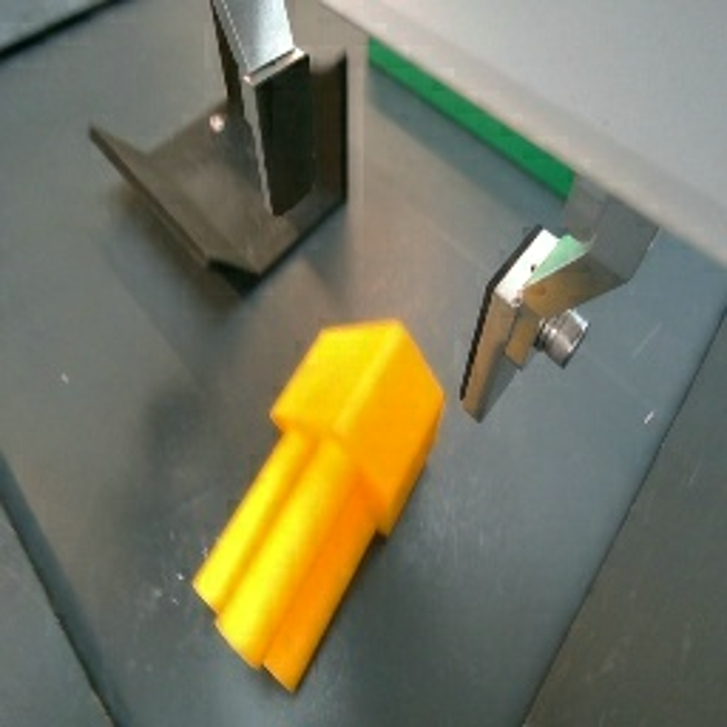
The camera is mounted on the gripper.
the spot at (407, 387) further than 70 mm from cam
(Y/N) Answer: Y
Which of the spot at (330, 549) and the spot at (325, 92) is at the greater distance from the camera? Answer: The spot at (325, 92)
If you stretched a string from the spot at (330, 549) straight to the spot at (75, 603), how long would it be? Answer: Roughly 115 mm
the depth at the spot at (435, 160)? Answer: Roughly 313 mm
